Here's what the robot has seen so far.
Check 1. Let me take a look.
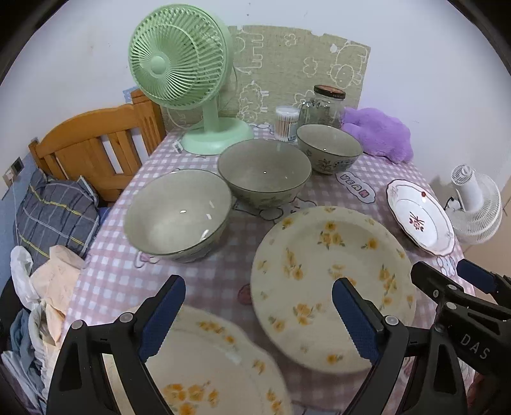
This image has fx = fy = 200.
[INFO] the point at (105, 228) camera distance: 261 mm
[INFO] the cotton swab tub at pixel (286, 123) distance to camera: 391 mm
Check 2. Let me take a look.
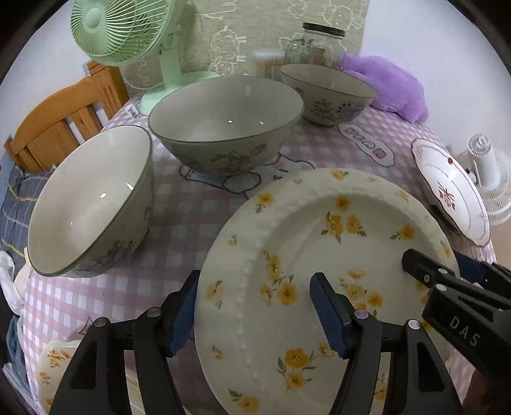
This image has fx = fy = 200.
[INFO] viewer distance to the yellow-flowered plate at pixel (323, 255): 134 mm
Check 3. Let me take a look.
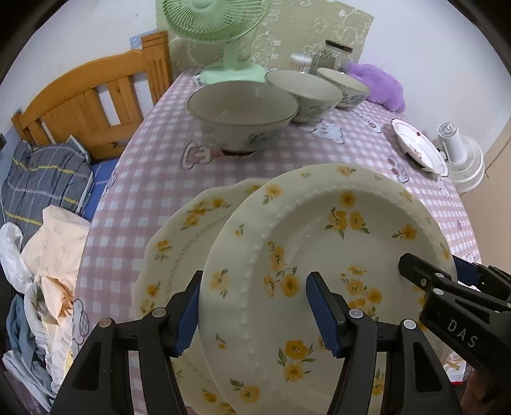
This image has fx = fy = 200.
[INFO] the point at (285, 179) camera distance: 133 mm
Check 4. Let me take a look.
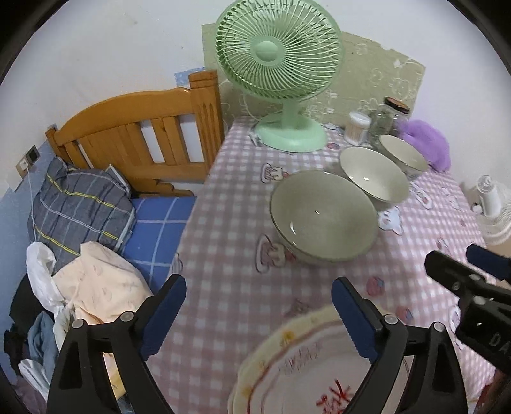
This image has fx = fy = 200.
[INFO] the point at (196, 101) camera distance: 435 mm
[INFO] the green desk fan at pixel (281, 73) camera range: 231 mm
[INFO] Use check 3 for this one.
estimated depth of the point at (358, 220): 139 mm
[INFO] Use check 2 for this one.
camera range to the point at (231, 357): 80 mm
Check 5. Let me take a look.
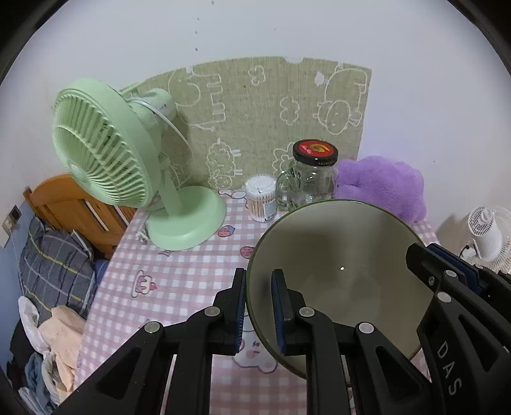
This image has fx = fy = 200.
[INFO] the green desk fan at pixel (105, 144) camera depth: 138 mm
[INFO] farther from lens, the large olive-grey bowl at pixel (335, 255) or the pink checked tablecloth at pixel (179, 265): the pink checked tablecloth
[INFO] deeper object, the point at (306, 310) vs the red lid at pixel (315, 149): the red lid at pixel (315, 149)
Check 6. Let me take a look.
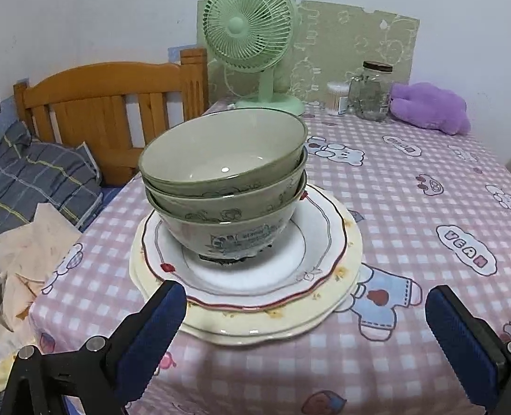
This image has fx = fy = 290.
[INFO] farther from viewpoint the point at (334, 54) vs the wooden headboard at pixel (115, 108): the wooden headboard at pixel (115, 108)
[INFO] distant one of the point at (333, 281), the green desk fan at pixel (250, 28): the green desk fan at pixel (250, 28)
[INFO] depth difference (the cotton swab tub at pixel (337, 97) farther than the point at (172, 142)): 386 mm
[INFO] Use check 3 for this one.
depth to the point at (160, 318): 69 mm
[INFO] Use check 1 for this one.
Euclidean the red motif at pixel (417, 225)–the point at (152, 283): 439 mm
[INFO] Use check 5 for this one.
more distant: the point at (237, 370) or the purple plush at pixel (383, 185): the purple plush at pixel (383, 185)
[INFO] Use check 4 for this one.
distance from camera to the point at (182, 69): 381 mm
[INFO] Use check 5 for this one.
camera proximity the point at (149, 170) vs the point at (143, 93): the point at (149, 170)
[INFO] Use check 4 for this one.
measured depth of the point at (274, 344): 154 mm
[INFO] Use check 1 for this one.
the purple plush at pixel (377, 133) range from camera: 380 mm
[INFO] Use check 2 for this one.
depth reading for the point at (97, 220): 154 mm
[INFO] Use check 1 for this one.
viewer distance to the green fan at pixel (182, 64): 204 mm
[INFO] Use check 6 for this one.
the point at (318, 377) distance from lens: 183 mm
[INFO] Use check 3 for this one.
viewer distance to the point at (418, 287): 113 mm
